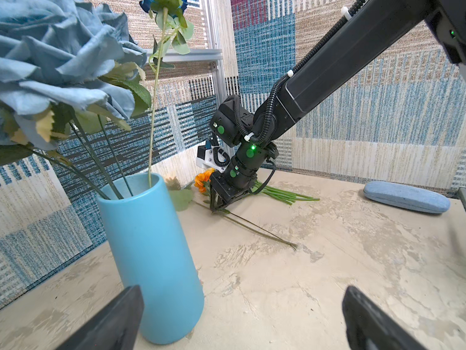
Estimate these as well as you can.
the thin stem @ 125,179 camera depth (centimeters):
26.4
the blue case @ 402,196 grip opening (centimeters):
5.4
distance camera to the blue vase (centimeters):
22.4
